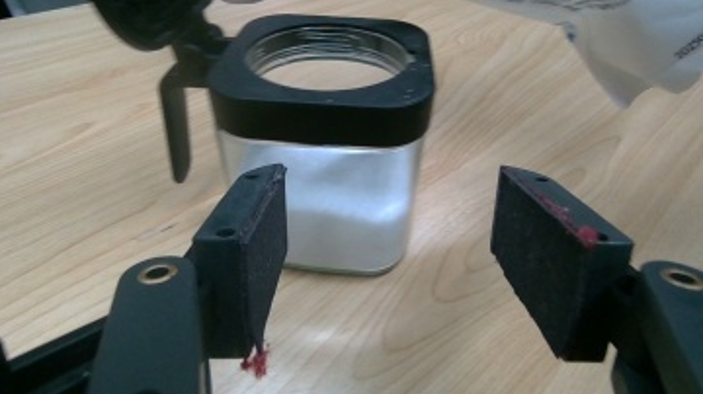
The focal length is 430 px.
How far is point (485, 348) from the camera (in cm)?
15.2
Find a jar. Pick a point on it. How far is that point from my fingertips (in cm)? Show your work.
Where the fingertips would meet: at (386, 202), depth ≈ 11.4 cm
Jar: at (327, 145), depth ≈ 13.1 cm
Forward = object depth − fingertip depth = 13.1 − 11.4 = 1.7 cm
Right of the fingertips ≈ -1.7 cm
Down from the fingertips ≈ -1.6 cm
Straight-line distance = √(forward² + right² + down²) = √(1.7² + (-1.7)² + (-1.6)²) = 2.9 cm
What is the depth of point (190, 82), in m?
0.152
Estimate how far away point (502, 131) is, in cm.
26.1
